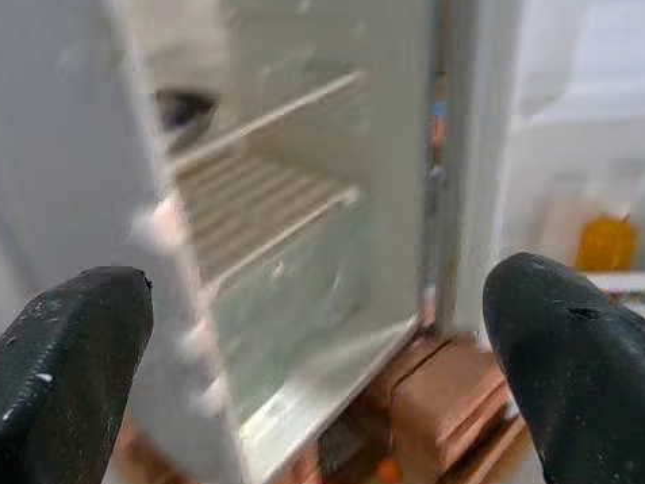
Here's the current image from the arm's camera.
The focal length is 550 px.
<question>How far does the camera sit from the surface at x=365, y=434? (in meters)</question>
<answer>0.978</answer>
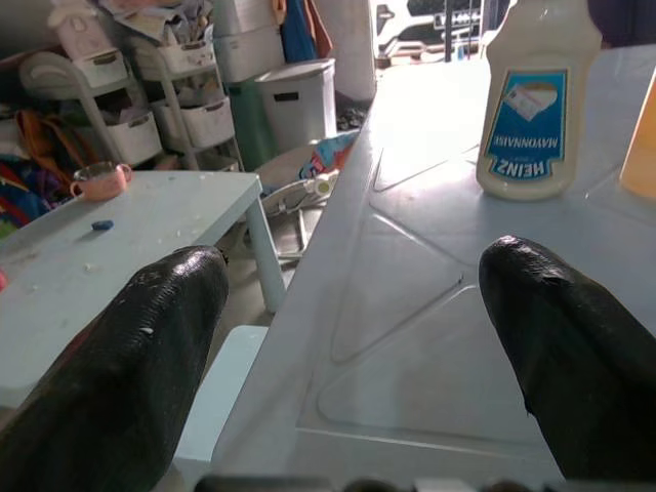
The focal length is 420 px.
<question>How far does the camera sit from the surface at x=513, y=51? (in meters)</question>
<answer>0.241</answer>
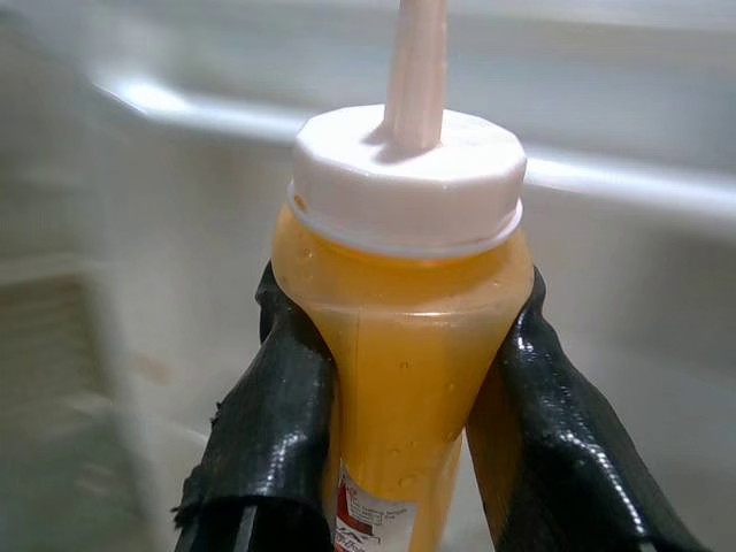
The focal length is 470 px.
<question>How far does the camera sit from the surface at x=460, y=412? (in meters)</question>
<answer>0.076</answer>
